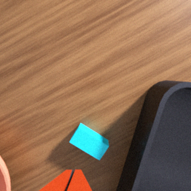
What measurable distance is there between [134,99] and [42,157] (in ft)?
0.514

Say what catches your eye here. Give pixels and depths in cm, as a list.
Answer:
- block (89, 141): 22.3 cm

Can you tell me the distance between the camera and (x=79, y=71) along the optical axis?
9.27 inches

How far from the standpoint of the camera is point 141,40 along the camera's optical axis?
0.228 meters

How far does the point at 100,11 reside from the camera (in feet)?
0.739

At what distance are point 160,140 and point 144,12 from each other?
176 millimetres

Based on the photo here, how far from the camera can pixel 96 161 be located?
0.250 metres

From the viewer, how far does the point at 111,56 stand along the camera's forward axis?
23.2 cm

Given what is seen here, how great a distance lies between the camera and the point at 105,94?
238 millimetres

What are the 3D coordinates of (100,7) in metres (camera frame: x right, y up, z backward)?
(0.007, 0.116, -0.225)

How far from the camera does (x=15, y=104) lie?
24.4 cm

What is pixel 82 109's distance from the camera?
0.241 m

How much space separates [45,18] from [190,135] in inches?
10.02

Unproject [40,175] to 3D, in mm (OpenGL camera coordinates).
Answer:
(-81, -118, -255)
